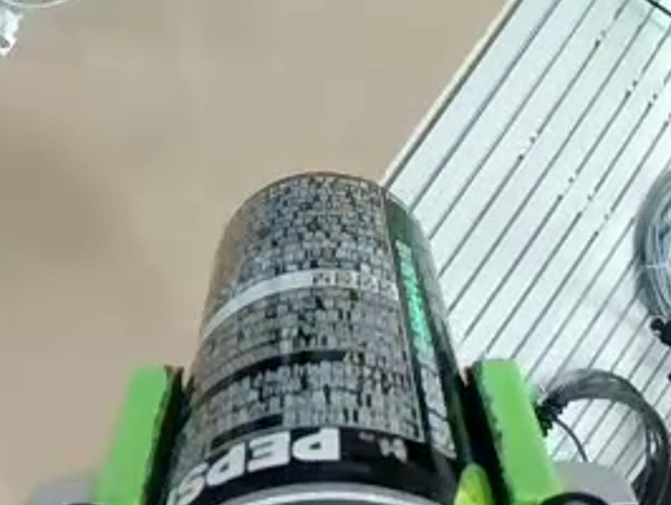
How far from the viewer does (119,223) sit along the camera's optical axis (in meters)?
0.470

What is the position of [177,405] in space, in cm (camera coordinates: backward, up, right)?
(-14.1, -2.4, -2.5)

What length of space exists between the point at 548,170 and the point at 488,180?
0.214 feet

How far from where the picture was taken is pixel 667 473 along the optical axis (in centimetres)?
90.2

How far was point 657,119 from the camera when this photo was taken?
31.45 inches

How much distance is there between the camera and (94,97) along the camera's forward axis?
1.456ft

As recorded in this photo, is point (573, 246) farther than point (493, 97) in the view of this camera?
Yes

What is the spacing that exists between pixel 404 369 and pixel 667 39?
2.449ft

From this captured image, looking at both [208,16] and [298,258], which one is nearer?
[298,258]

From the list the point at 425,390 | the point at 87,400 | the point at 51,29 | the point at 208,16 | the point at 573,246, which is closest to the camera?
the point at 425,390

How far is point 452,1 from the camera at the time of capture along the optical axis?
1.690 ft

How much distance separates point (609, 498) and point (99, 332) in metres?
0.401

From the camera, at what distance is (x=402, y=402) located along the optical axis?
11.9 cm

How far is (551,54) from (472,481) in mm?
659

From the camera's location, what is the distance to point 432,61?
0.522 meters

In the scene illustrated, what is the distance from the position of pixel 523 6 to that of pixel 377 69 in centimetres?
24.8

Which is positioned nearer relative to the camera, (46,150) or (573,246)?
(46,150)

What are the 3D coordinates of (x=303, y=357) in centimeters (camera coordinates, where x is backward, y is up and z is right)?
(-12.6, -1.5, -0.4)

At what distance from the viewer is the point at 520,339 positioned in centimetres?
79.0

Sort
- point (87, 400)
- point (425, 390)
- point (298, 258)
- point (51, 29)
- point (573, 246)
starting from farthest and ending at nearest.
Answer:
1. point (573, 246)
2. point (87, 400)
3. point (51, 29)
4. point (298, 258)
5. point (425, 390)

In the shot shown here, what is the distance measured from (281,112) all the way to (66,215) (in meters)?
0.129

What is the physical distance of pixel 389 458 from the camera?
10.8 centimetres

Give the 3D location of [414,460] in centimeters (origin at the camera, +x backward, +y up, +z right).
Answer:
(-10.9, -2.6, 1.0)
